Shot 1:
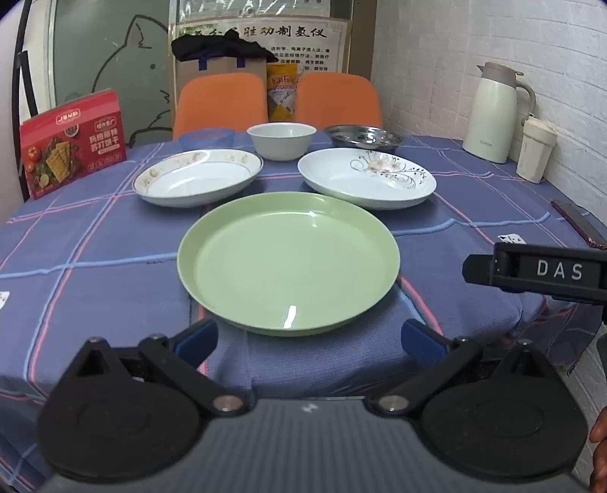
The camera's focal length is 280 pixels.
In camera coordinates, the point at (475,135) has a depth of 58.3 centimeters.
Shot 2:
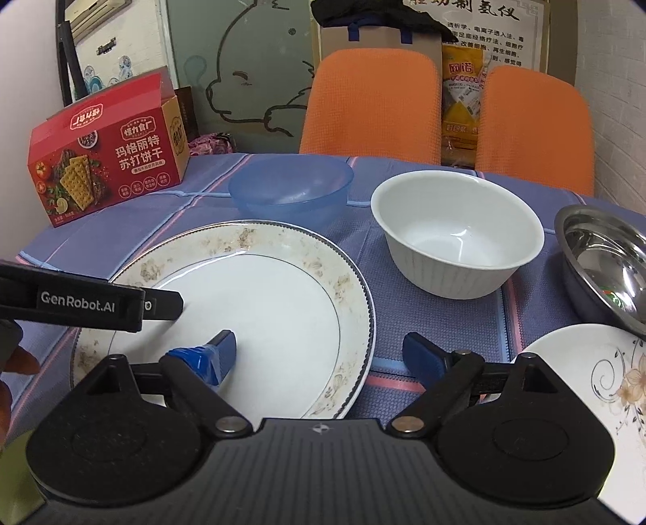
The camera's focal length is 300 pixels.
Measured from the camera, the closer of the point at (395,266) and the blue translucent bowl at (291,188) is the point at (395,266).
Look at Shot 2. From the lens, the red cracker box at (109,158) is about 29.9 centimeters away.
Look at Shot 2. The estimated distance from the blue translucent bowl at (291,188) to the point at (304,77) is 116.4 centimeters.
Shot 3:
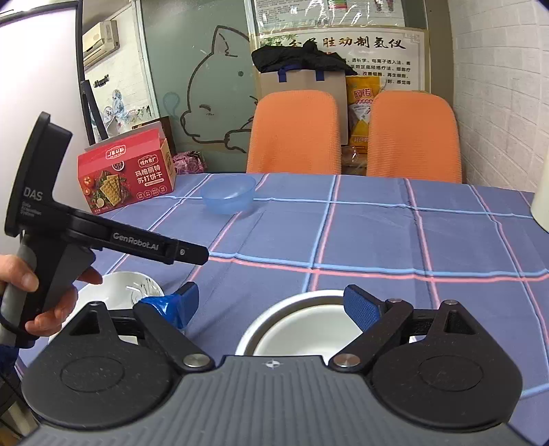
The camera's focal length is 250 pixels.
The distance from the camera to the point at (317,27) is 103.7 centimeters.
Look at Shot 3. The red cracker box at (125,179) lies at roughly 51.1 centimeters from the camera.
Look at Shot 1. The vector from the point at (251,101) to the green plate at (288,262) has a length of 89.4 centimeters.
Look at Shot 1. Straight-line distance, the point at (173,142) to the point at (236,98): 46.2 centimeters.
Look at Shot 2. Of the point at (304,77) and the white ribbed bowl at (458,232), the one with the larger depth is the point at (304,77).
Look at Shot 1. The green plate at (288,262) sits 23.7 centimeters from the camera.
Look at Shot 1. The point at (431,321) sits 18.9 centimeters from the camera.
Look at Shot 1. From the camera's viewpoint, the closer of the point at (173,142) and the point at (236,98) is the point at (173,142).
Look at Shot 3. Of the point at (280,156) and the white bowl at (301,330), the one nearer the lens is the white bowl at (301,330).
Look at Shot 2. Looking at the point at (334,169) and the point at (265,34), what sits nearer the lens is the point at (334,169).
